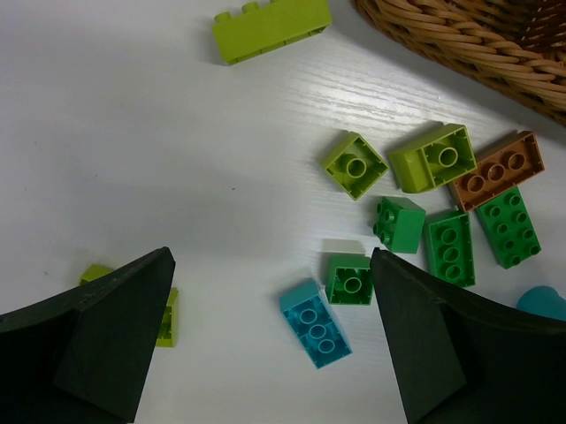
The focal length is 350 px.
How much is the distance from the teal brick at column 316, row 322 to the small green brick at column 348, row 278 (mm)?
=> 44 mm.
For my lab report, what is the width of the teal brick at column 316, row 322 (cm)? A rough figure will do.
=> 3 cm.
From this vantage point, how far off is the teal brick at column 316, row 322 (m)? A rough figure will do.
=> 0.26 m.
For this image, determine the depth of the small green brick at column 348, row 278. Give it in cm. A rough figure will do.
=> 25 cm.
